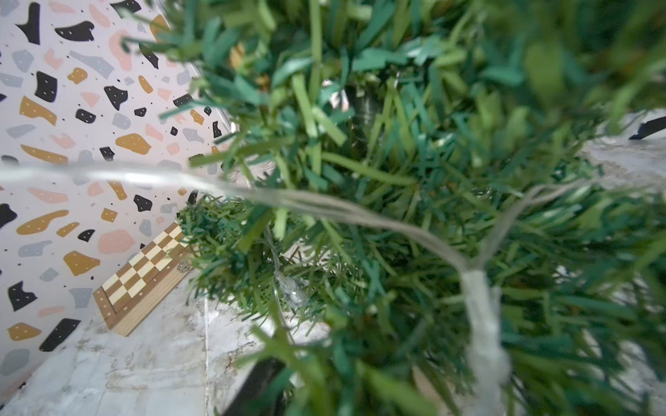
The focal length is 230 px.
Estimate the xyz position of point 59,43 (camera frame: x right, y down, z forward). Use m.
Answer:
(-0.482, -0.274, 0.418)

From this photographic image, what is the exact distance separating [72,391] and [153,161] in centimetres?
41.9

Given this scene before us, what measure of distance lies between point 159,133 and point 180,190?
0.137 m

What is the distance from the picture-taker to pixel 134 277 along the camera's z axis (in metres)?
0.413

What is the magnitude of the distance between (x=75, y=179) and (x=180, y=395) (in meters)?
0.439

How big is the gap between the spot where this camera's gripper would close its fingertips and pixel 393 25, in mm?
102

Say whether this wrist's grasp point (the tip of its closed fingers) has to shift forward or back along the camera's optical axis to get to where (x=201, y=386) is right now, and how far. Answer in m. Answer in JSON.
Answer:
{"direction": "forward", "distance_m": 0.192}

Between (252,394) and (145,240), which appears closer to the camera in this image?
(252,394)

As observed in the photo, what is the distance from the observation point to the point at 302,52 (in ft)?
0.190

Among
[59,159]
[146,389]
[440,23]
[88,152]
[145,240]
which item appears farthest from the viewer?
[145,240]

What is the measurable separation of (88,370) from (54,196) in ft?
0.986

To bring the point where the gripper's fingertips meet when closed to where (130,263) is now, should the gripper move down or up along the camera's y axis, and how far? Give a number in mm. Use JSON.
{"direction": "down", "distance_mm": 51}

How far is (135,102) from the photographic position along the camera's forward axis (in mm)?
518

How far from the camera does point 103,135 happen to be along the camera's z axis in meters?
0.482

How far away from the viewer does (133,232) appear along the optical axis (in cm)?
53.9

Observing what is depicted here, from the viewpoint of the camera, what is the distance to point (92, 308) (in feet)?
1.602

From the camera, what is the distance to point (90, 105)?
460 mm

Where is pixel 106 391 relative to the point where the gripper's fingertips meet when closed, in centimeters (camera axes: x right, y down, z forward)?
(-30.3, 18.5, 22.3)

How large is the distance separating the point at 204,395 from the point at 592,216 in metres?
0.375

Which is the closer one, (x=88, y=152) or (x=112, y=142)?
(x=88, y=152)

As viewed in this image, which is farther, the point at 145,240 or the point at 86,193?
the point at 145,240

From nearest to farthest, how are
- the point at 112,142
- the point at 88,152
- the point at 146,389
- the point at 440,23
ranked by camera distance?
the point at 440,23 → the point at 146,389 → the point at 88,152 → the point at 112,142

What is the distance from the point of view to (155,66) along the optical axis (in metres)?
0.541

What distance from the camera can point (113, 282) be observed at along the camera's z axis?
1.379 feet

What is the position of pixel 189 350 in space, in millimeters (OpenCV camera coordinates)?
(-193, 186, 325)

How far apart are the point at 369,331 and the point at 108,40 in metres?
0.700

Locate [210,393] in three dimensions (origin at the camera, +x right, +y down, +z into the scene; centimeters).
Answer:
(-14.0, 20.9, 27.9)
